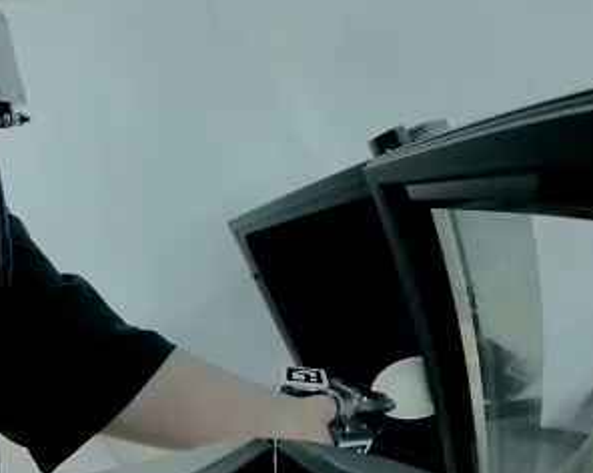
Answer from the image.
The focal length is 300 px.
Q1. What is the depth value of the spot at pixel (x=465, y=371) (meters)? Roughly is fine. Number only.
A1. 0.22

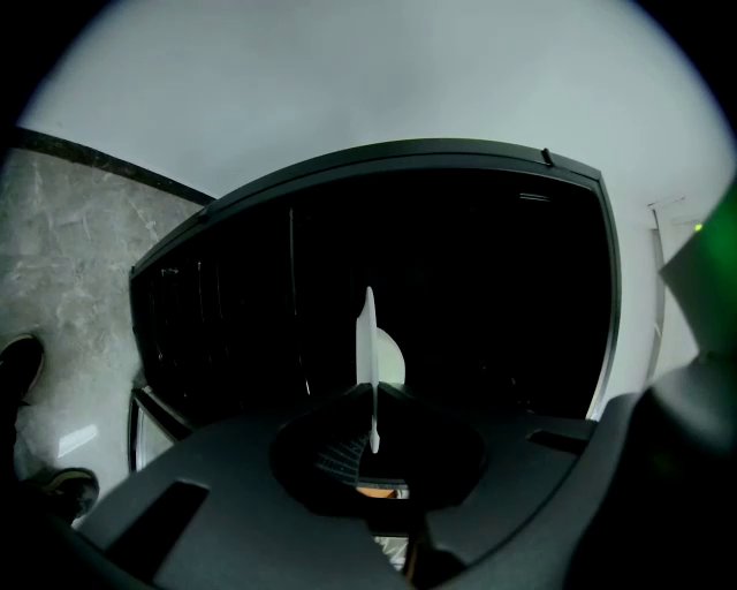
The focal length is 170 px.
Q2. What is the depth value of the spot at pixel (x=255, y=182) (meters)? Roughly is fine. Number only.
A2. 0.14

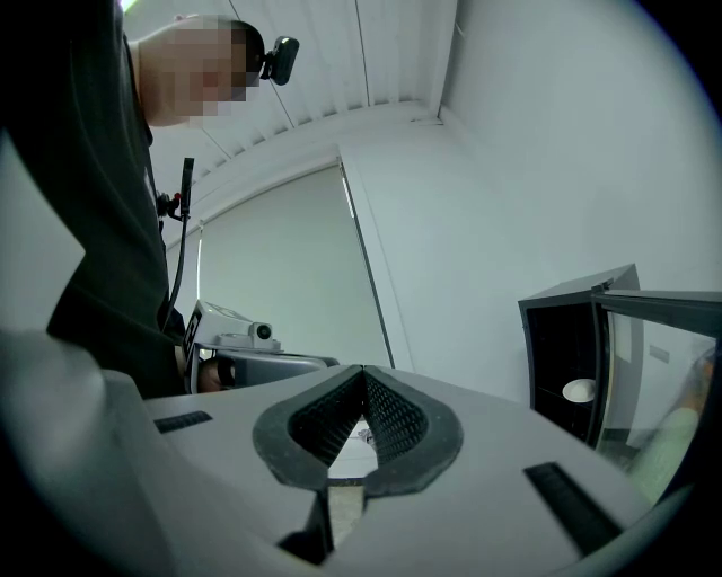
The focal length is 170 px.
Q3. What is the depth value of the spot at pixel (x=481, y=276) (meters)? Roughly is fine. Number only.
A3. 0.89

